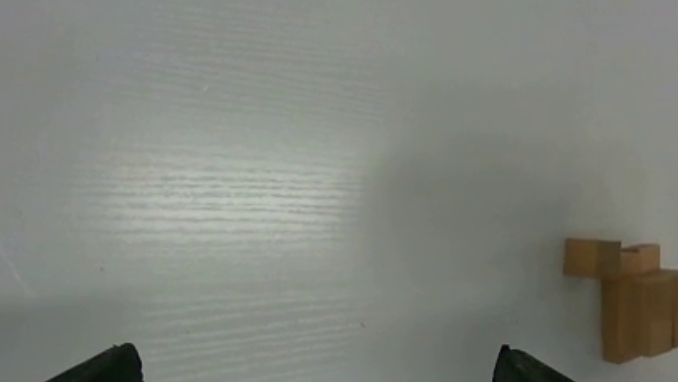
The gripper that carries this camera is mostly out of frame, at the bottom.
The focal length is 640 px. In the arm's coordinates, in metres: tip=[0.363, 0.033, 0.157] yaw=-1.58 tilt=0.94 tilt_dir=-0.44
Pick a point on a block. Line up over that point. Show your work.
Block: at (589, 258)
Where the gripper would land: (158, 315)
Gap right in the picture ≈ 0.265 m
Gap up in the picture ≈ 0.022 m
Picture right, in the arm's axes = (cos(yaw), sin(yaw)) = (cos(-1.58), sin(-1.58)) = (-0.009, -1.000)
Picture up, in the arm's axes = (-sin(yaw), cos(yaw)) = (1.000, -0.009)
Move = gap right × picture right + gap up × picture up = 0.265 × (-0.009, -1.000) + 0.022 × (1.000, -0.009) = (0.020, -0.265) m
Goal = tip + move = (0.363, 0.033) + (0.020, -0.265) = (0.383, -0.232) m
Length of the move = √(0.020² + (-0.265)²) = 0.266 m
Already lined up (within 0.02 m)? 0.266 ≥ 0.02, so no
